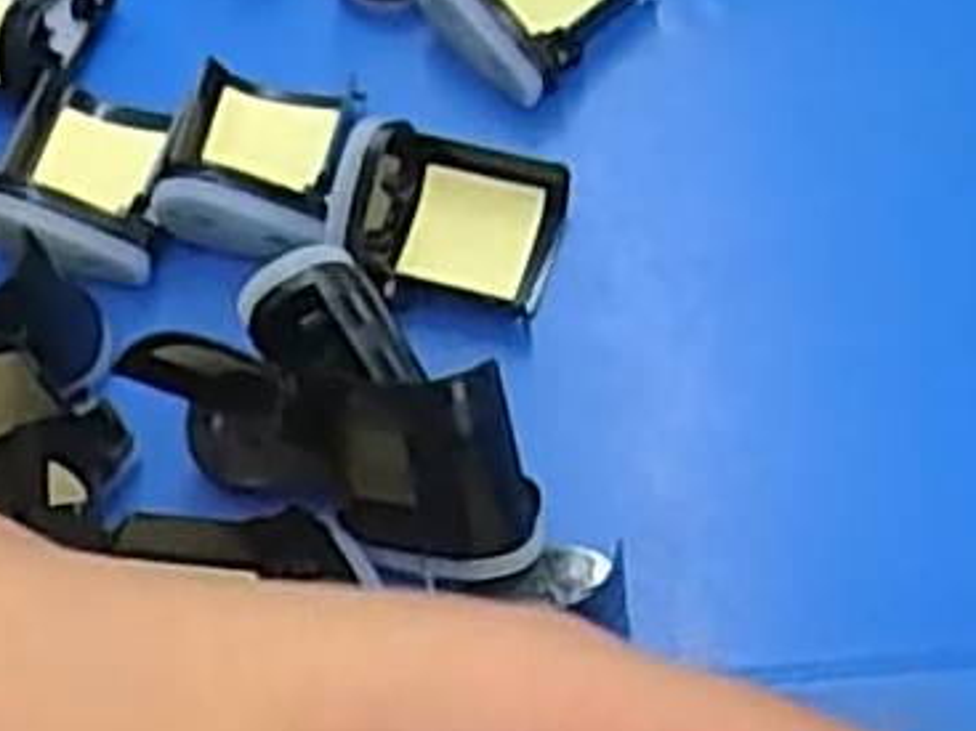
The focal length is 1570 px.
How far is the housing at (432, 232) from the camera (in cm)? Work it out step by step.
Edges: (329, 193), (556, 253)
Physical span ≈ 4.6 cm
Span in pixels = √((556 - 329)² + (253 - 193)²) = 235 px
Depth = focal length · physical span / span in pixels = 1570 · 4.6 / 235 = 30.7 cm
